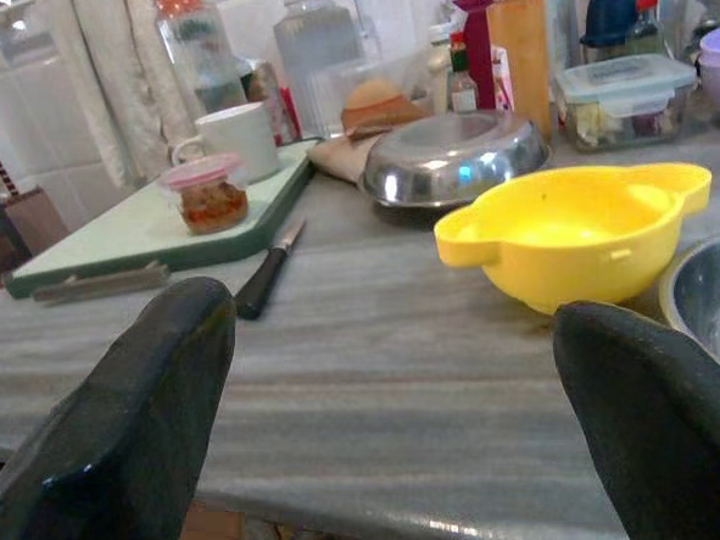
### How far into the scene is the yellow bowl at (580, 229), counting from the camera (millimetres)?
294

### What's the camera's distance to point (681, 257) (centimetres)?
23.0

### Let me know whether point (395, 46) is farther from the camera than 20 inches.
yes

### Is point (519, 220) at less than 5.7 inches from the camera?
no

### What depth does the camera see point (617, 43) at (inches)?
23.2

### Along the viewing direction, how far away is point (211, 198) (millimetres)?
456

